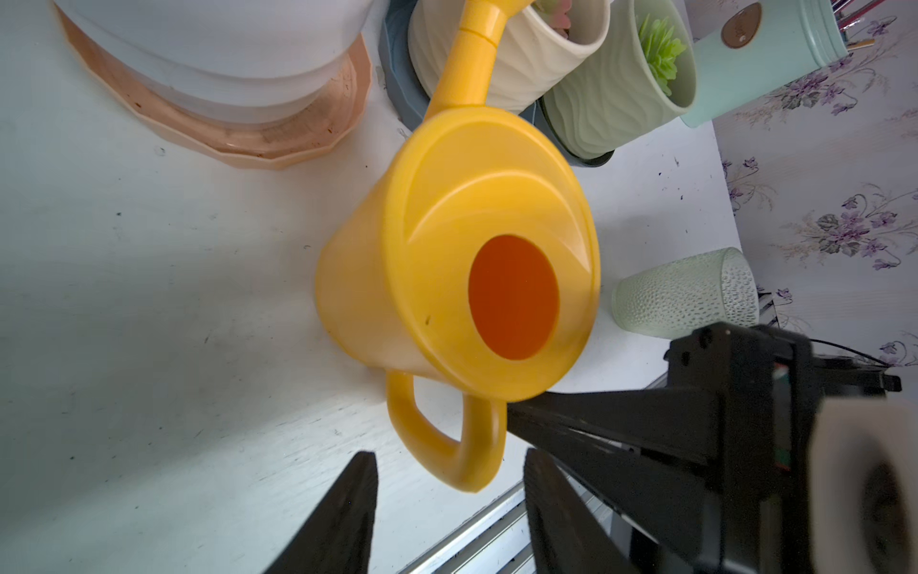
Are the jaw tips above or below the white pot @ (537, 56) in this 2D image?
below

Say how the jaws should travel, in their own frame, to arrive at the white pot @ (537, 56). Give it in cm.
4.6 cm right, 11.2 cm up, 15.0 cm forward

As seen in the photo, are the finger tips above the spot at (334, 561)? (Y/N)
Y

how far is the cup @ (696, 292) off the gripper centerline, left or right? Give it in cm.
19.8 cm right

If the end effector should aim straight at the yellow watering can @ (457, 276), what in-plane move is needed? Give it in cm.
0.1 cm right, 4.6 cm up

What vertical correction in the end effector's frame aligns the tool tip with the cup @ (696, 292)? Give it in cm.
3.6 cm down

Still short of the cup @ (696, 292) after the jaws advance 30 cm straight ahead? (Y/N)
N

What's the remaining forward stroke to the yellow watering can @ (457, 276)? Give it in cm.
2.5 cm

